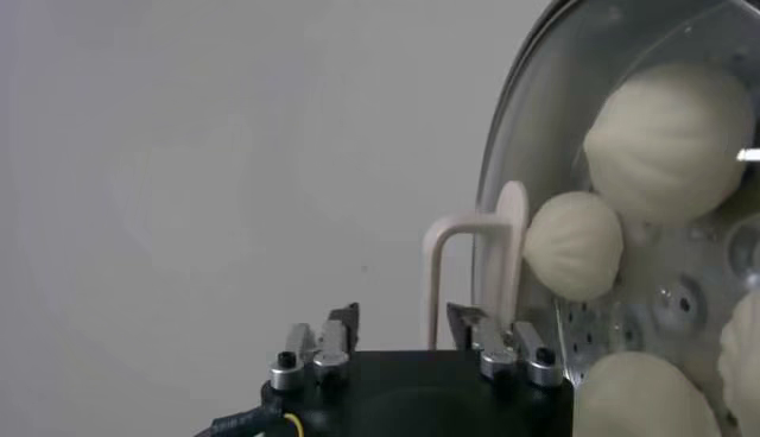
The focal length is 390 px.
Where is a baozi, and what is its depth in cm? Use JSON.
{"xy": [671, 141], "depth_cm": 17.4}
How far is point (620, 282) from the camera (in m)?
0.252
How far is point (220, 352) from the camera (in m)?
0.558
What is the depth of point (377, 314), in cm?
55.4
